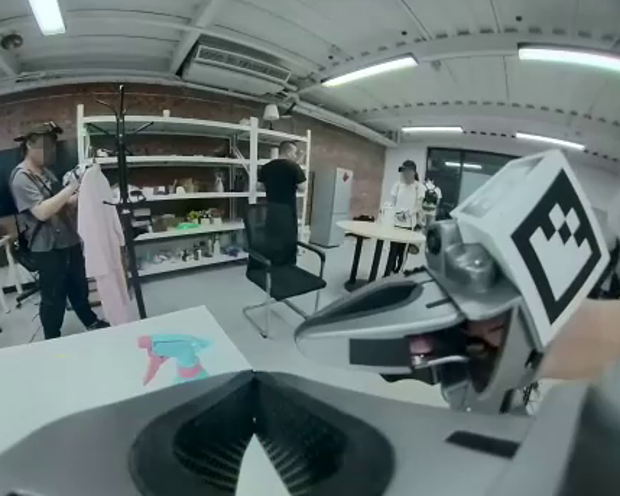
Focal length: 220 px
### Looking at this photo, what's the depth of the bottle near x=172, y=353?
~1.3 ft.

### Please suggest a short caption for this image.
Gripper's view of a busy indoor workspace

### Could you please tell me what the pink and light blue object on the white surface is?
It is a spray bottle with a trigger top.

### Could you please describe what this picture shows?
A wide-angle view from a robotic gripper shows a workshop-like room with a white table in front, shelves full of items, a black chair, and several people in the background.

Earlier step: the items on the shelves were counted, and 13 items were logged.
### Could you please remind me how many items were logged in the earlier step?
In the earlier step, 13 items were logged.

